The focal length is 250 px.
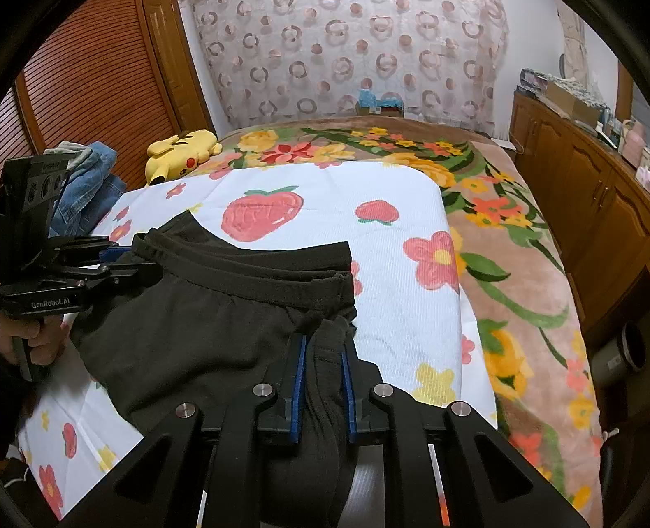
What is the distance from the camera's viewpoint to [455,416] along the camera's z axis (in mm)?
60

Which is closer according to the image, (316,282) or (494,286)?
(316,282)

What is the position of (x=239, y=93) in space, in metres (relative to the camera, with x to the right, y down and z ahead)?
(-0.676, -1.391, 1.648)

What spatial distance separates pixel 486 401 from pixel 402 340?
0.27 m

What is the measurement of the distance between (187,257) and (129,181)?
1.03 meters

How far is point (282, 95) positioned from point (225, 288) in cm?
198.6

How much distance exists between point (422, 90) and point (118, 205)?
5.908 ft

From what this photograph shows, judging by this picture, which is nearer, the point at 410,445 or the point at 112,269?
the point at 410,445

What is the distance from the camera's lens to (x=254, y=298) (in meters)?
0.14

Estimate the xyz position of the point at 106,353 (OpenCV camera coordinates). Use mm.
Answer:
(-144, 56, 114)

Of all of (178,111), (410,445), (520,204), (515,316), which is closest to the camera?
(410,445)

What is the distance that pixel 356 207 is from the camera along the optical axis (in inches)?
8.20

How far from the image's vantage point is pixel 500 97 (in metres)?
1.16

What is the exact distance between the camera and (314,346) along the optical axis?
107 mm

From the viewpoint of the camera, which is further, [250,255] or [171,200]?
[171,200]

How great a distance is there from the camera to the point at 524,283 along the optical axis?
1.327 feet

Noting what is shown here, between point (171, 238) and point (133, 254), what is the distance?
1.73 inches

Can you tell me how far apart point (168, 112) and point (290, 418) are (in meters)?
1.39

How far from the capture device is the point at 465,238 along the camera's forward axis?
1.671 feet

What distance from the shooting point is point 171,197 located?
286 millimetres

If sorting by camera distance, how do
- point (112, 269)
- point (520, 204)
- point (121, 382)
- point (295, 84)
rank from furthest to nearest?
point (295, 84) > point (520, 204) > point (112, 269) > point (121, 382)

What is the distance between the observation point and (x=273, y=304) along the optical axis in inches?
5.60

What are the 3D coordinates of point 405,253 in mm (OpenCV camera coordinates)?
(54, -8, 169)
